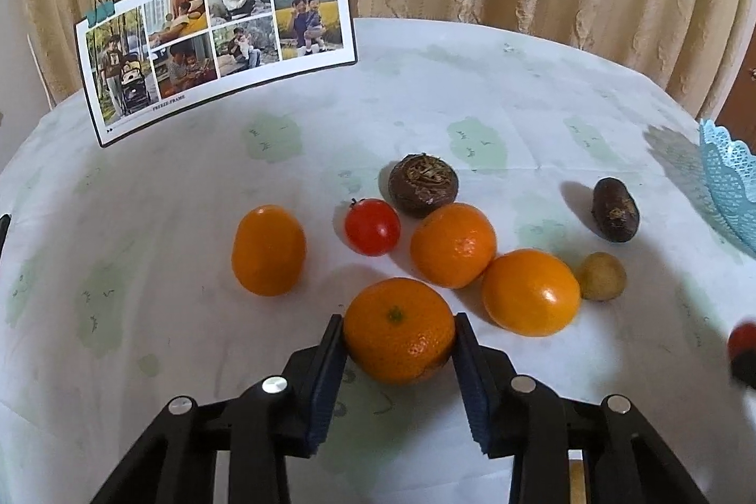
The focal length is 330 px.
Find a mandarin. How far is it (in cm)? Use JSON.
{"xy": [399, 331], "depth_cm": 10.2}
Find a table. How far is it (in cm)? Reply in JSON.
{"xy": [508, 100], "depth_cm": 28.4}
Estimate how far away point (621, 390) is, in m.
0.121
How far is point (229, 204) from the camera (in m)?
0.180
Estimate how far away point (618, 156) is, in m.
0.246
